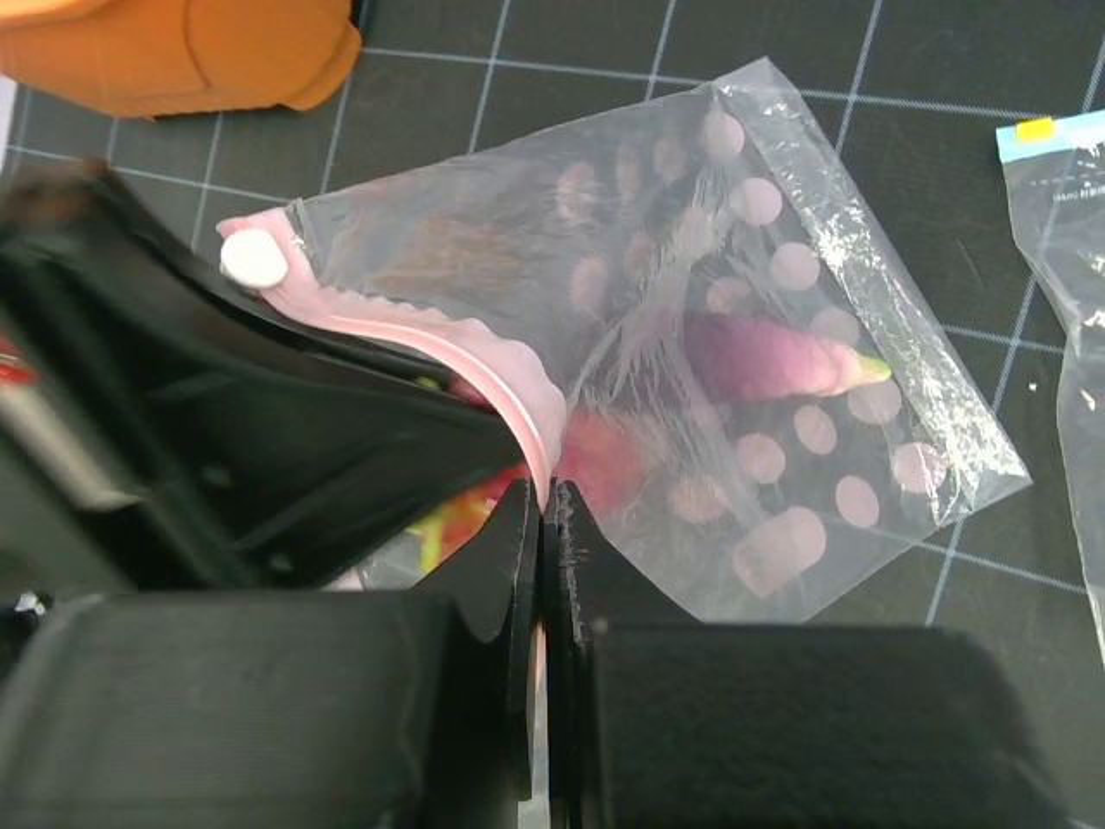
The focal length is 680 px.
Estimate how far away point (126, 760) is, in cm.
2.9
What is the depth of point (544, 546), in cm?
10.4
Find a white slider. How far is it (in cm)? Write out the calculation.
Location: (251, 259)
Endpoints: (221, 259), (285, 259)
Size in pixels = 285 − 221 = 64 px
Actual size ≈ 1.4 cm
Depth = focal length × actual size ÷ size in pixels = 680 × 1.4 ÷ 64 = 14.9 cm
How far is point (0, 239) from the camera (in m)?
0.105
